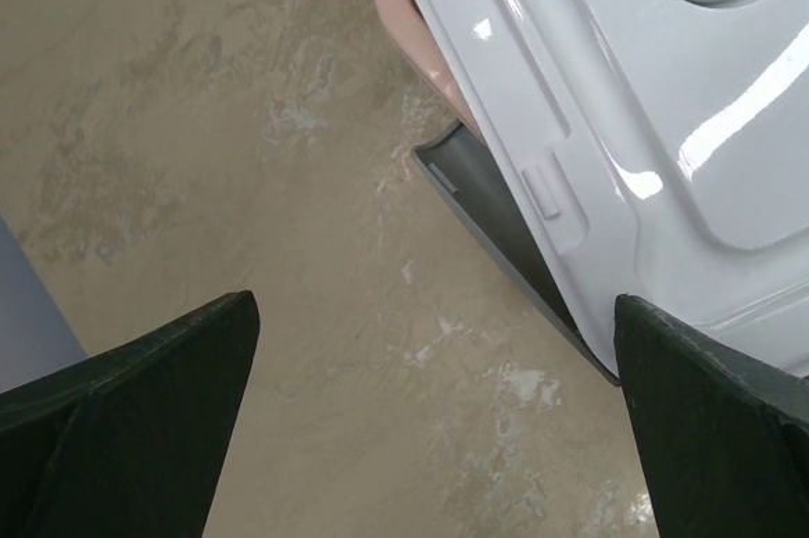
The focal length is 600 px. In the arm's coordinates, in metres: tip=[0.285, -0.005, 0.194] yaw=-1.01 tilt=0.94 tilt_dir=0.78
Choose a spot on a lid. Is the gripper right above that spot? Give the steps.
Lid: at (743, 42)
Spot straight below the gripper: (546, 274)
Offset right in the image ≈ 0.075 m
Offset up in the image ≈ 0.067 m
Image right, in the arm's axes = (cos(yaw), sin(yaw)) = (cos(-1.01), sin(-1.01)) = (0.532, -0.847)
Image up, in the arm's axes = (-sin(yaw), cos(yaw)) = (0.847, 0.532)
Move = offset right × image right + offset up × image up = 0.075 × (0.532, -0.847) + 0.067 × (0.847, 0.532) = (0.097, -0.028) m
Goal = tip + move = (0.285, -0.005) + (0.097, -0.028) = (0.382, -0.033) m
Distance to move = √(0.097² + (-0.028)²) = 0.101 m
Lined up (within 0.02 m)? 0.101 ≥ 0.02, so no
